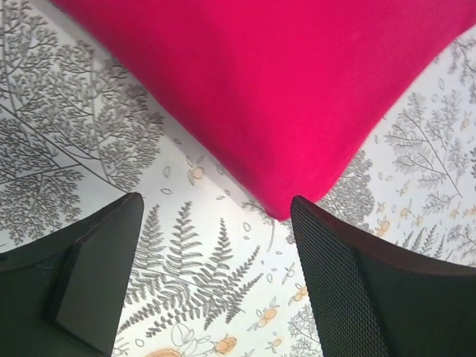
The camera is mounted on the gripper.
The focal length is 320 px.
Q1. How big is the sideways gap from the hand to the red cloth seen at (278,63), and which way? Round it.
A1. 3 cm to the right

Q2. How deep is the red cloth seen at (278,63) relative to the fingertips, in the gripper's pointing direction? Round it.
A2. ~6 cm

